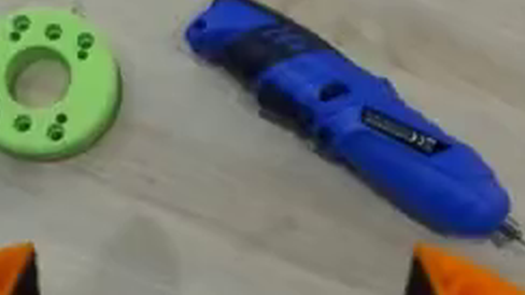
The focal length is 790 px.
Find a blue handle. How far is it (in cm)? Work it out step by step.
Location: (321, 93)
Opposite edges: (204, 12), (504, 222)
Apparent size = sqrt((504 - 204)^2 + (222 - 12)^2) = 366 px
Actual size: about 20.4 cm
Depth = focal length * actual size / apparent size = 790 * 20.4 / 366 = 44.0 cm
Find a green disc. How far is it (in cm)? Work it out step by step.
Location: (33, 35)
Opposite edges: (39, 9), (39, 158)
Apparent size = 158 - 9 = 149 px
Actual size: about 9.0 cm
Depth = focal length * actual size / apparent size = 790 * 9.0 / 149 = 47.7 cm
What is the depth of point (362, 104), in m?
0.434
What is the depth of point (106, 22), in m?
0.484
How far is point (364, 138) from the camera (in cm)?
43.2
